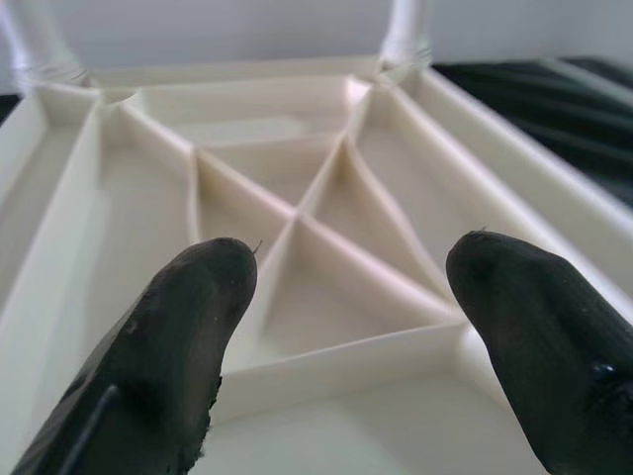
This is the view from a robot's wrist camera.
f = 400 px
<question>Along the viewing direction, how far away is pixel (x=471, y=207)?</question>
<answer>269 millimeters</answer>
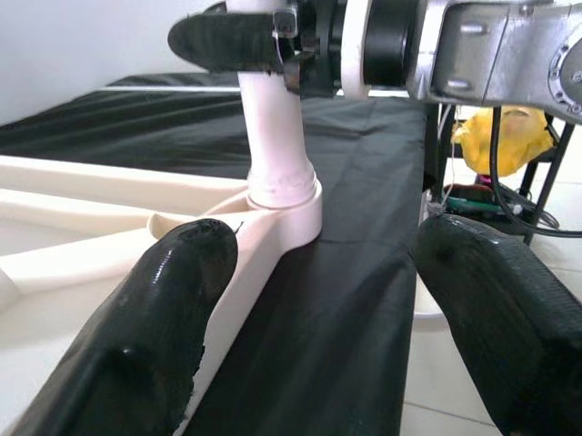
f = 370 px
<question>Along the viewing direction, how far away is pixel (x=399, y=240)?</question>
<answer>274 millimeters</answer>
